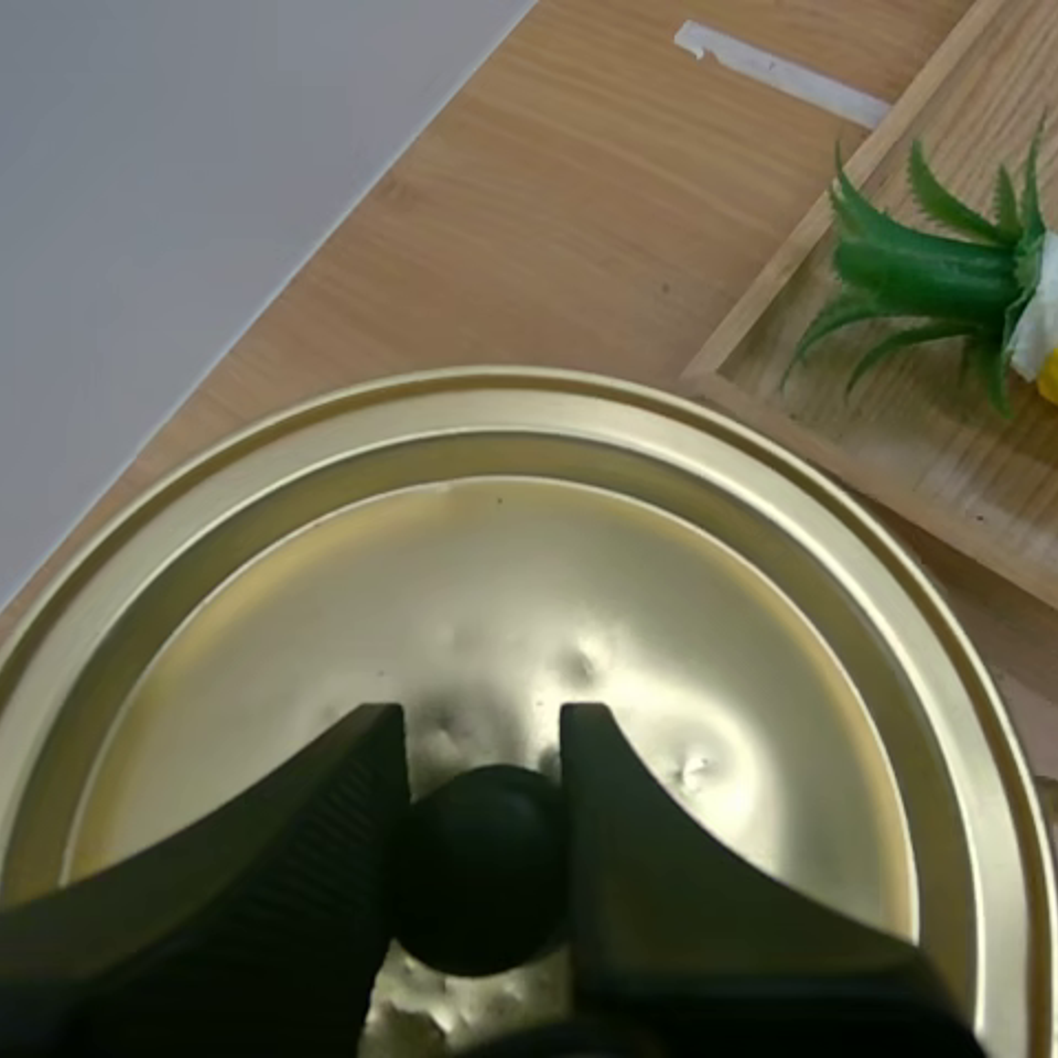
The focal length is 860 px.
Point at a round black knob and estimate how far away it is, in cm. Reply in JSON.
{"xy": [483, 869], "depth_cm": 11.4}
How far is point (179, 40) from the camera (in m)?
0.36
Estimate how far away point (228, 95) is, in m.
0.34
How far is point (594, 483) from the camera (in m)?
0.15
